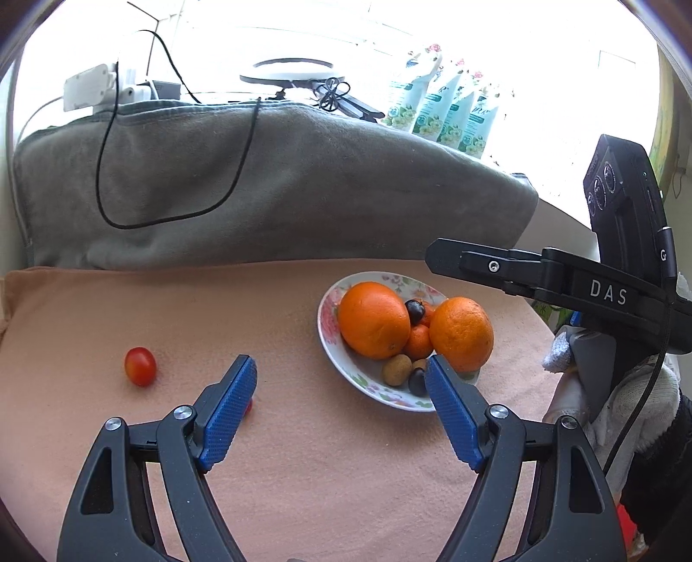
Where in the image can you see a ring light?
(294, 74)

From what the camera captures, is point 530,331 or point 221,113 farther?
point 530,331

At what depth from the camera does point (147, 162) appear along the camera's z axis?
179 mm

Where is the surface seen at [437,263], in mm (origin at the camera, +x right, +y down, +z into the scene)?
(48, -12, 128)

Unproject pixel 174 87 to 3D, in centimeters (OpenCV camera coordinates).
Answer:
(-19.7, -23.7, 19.9)

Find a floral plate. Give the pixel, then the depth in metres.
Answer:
[331, 342], 0.229 metres

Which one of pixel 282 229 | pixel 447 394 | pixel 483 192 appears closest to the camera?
pixel 447 394

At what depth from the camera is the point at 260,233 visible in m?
0.265

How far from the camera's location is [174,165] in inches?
7.69

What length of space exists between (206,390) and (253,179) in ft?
0.706

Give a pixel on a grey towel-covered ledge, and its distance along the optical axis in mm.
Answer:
(260, 186), 241 mm

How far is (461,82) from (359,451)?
1.980 ft

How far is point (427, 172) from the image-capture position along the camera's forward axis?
294 millimetres

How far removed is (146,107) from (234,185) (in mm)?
125

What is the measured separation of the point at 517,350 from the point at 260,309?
0.341 meters

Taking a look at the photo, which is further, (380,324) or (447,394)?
(380,324)

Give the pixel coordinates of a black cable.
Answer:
(174, 217)

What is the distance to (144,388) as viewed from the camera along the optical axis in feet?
0.548

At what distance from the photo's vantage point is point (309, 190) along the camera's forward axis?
25.4 centimetres

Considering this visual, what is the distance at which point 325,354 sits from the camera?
24.7 cm

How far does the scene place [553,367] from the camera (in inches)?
4.66
